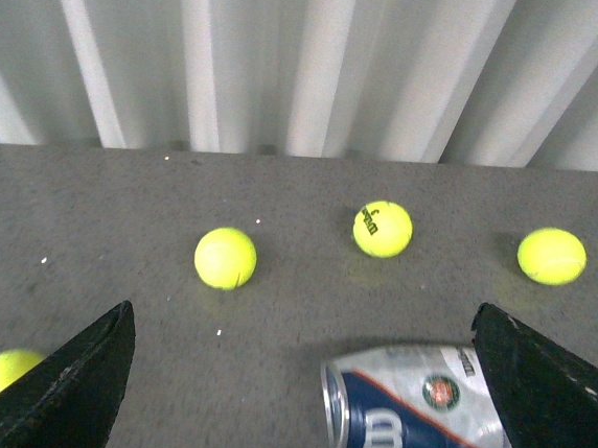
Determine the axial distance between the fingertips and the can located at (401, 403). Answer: Around 13.3 cm to go.
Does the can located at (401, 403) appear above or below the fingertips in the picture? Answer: In the picture, the can located at (401, 403) is below the fingertips.
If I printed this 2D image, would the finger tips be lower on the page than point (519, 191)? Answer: Yes.
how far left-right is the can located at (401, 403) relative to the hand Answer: I'd say 9.8 cm right.
